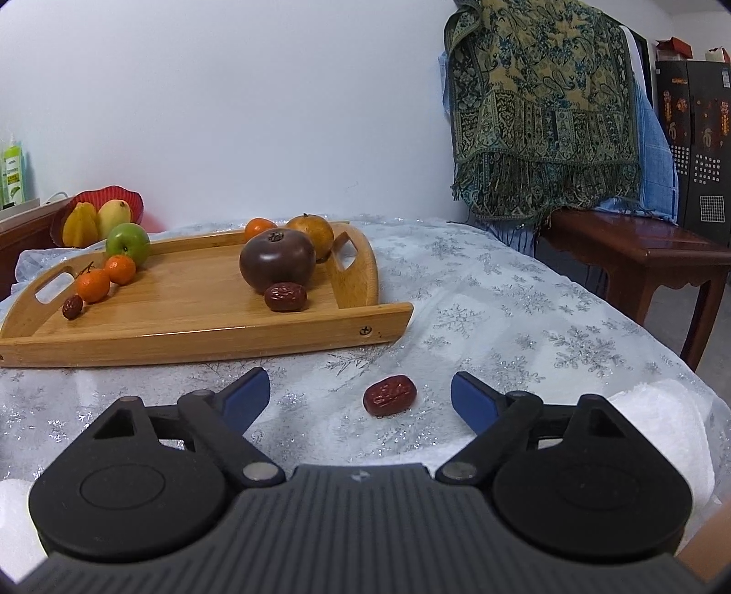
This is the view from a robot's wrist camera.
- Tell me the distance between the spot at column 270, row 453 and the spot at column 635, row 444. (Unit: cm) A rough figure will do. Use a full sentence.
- Between the spot at column 270, row 453 and the spot at column 635, row 444, the distance is 15 cm.
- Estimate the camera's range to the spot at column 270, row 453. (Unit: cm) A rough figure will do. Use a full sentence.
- The z-distance from the camera to the spot at column 270, row 453 is 15 cm.
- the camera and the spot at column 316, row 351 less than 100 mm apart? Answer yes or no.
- no
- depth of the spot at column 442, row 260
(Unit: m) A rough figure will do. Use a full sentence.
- The spot at column 442, row 260 appears at a camera distance of 0.39 m.
